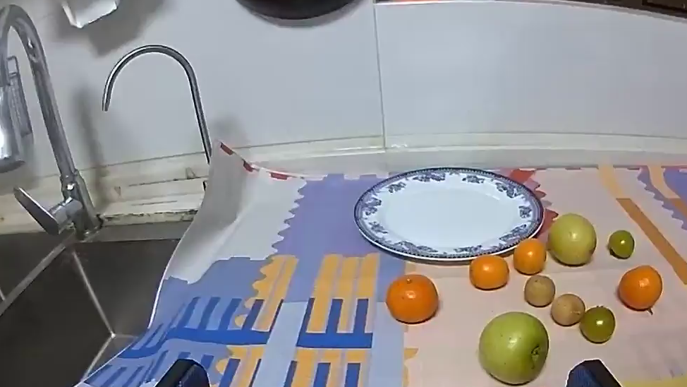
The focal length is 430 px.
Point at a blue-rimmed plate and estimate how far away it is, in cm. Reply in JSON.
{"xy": [379, 212], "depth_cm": 51.2}
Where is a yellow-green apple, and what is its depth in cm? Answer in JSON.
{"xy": [572, 239], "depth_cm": 38.4}
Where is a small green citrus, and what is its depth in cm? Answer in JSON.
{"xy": [597, 323], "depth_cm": 30.7}
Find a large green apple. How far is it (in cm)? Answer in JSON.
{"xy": [513, 347], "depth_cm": 27.1}
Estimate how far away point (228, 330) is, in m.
0.36
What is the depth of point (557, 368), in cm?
29.5
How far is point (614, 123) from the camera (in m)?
0.56
